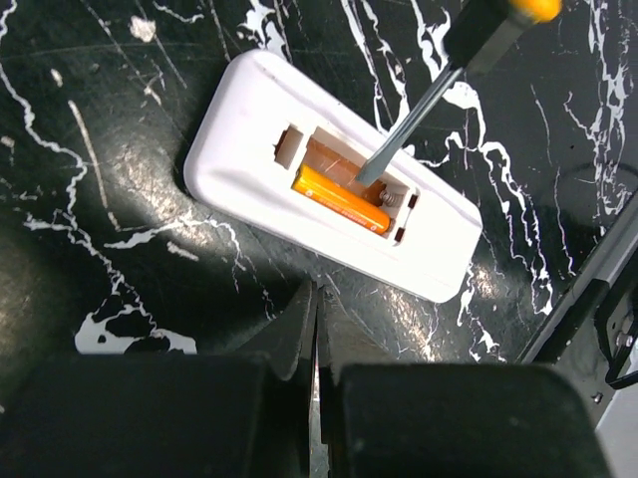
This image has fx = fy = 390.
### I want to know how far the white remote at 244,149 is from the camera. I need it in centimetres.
10.9 cm.

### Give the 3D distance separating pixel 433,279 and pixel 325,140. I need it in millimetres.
77 mm.

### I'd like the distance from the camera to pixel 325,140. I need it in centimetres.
12.5 cm.

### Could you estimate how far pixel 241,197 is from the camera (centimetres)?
11.3 cm.

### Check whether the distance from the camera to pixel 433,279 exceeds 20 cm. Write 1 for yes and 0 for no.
0

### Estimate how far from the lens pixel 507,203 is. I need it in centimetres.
21.8 cm.

